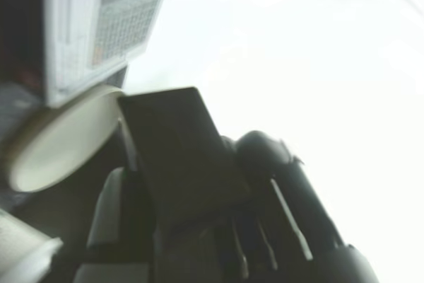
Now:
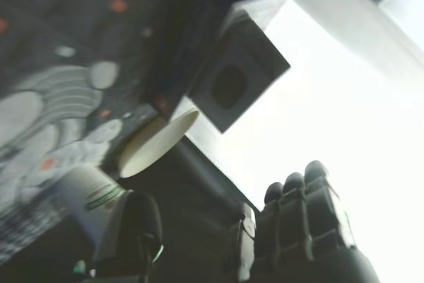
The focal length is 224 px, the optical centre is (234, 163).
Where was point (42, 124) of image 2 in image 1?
out of view
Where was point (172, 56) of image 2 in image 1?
out of view
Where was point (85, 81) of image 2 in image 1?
out of view
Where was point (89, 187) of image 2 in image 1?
out of view
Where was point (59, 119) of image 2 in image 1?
out of view
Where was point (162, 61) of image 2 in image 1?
out of view
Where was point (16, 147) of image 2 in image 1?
out of view
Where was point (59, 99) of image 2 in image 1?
out of view
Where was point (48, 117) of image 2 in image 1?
out of view
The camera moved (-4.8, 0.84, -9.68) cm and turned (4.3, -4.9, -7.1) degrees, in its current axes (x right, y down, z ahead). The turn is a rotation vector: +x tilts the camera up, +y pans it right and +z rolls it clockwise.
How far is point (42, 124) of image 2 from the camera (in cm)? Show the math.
In image 1: out of view, so can't triangulate
Estimated depth ~ 15.4 cm
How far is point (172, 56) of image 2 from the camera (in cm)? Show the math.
In image 1: out of view, so can't triangulate
Estimated depth ~ 20.1 cm
